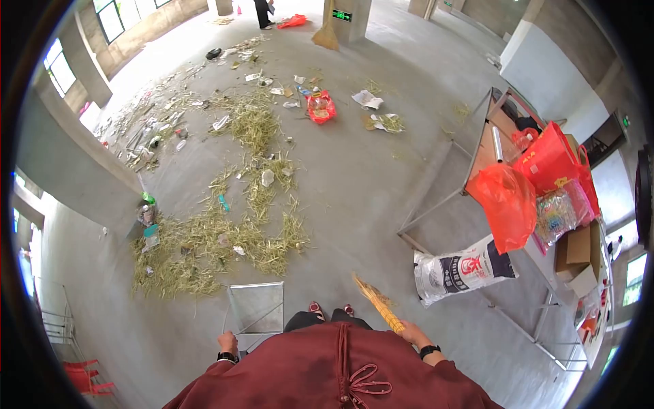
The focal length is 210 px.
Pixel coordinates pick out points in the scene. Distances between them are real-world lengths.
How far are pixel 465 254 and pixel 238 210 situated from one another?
156.9 cm

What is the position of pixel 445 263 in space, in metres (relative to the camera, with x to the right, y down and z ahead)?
(0.695, 0.401, 1.123)

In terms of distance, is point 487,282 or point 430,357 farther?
point 487,282

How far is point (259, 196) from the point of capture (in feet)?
4.926

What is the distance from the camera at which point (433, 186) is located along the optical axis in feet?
5.525

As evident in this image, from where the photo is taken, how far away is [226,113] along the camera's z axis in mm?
1783

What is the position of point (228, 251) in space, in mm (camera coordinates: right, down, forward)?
(-749, 379, 1320)

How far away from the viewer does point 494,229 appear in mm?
639

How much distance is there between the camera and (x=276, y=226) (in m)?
1.446

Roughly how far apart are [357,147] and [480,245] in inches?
48.73

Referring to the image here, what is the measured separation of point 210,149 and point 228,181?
0.427 meters

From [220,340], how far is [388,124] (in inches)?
77.36

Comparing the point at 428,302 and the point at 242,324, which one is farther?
the point at 428,302

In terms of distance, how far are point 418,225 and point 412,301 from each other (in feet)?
1.922

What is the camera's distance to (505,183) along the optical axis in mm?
621

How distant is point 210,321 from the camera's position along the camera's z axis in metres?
1.111

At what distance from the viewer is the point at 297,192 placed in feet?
5.087

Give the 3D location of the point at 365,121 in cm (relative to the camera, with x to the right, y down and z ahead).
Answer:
(30.2, -72.7, 187.2)

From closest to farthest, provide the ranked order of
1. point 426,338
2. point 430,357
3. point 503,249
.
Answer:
point 430,357 → point 426,338 → point 503,249

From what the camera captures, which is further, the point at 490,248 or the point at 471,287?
the point at 471,287

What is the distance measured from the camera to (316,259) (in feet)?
4.521

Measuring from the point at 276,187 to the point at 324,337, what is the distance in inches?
54.40

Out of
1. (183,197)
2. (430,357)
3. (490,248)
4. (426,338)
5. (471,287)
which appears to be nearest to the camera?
(430,357)
